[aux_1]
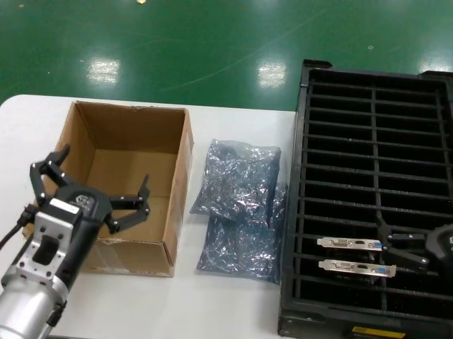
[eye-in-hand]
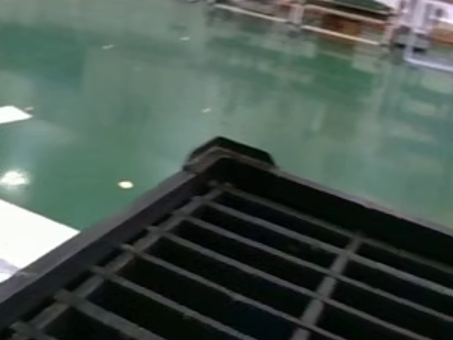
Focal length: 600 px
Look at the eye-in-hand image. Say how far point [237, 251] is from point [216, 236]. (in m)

0.02 meters.

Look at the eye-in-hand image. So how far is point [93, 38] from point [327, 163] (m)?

2.27 meters.

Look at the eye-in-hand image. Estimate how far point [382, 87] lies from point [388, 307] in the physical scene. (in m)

4.37 meters.

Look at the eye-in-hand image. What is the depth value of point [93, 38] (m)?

4.43 meters.

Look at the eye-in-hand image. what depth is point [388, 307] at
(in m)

0.45 meters.

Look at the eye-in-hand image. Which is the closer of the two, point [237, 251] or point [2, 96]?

Point [237, 251].

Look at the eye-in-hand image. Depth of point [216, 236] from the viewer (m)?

0.50 meters.

